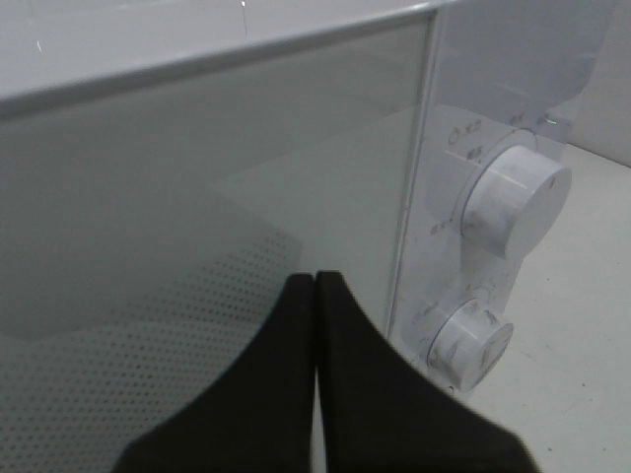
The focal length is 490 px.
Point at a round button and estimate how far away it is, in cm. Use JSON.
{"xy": [514, 206], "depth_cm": 13.7}
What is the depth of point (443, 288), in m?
0.170
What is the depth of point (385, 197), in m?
0.129
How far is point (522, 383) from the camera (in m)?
0.307
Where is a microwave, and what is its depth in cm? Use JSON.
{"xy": [336, 172], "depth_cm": 11.3}
